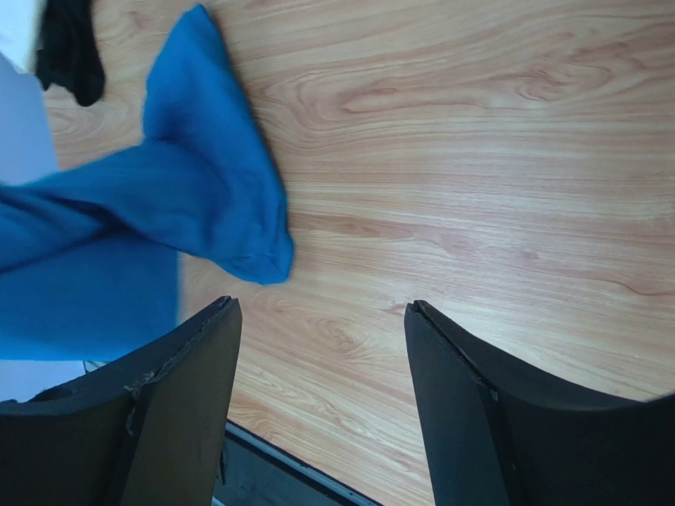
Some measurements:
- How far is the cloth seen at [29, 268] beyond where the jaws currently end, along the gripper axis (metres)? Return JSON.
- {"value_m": 0.107}
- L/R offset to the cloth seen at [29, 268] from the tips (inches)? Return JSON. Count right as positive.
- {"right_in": -8.0}
